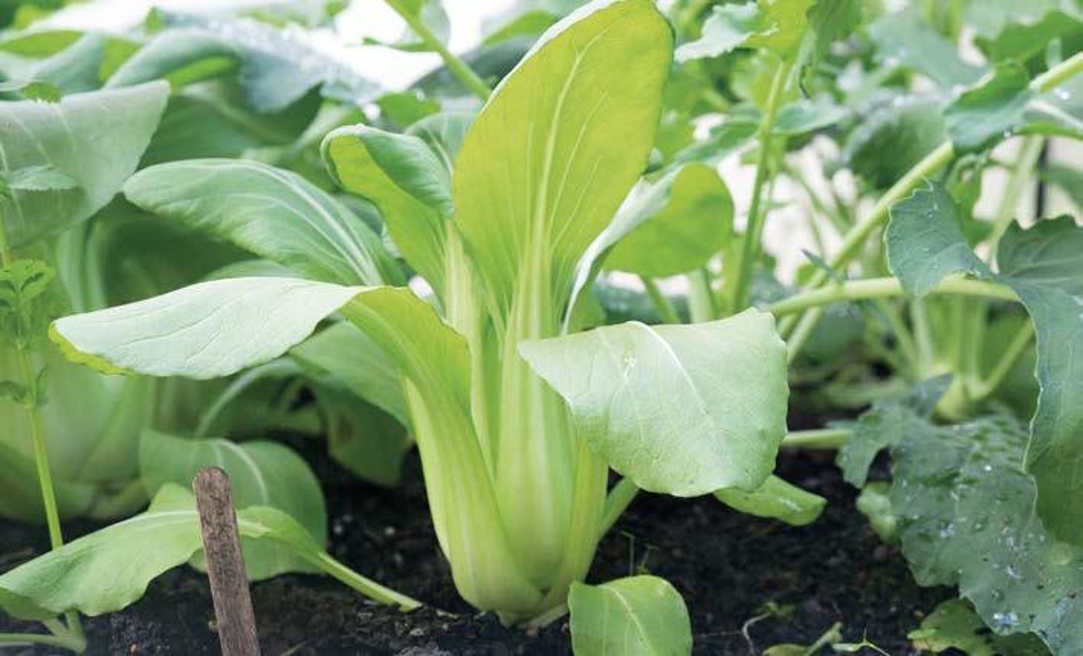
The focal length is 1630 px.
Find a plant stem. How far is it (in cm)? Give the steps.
Pixel: (886, 292)
Edges: (767, 308), (1015, 292)
Span in pixels = sqrt((1015 - 767)^2 + (308 - 292)^2) = 249 px
Physical span: about 10.0 cm
Distance = focal length * physical span / span in pixels = 1630 * 10.0 / 249 = 65.5 cm
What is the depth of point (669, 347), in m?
0.53
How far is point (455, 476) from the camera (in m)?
0.59
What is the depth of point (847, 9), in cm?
61.9
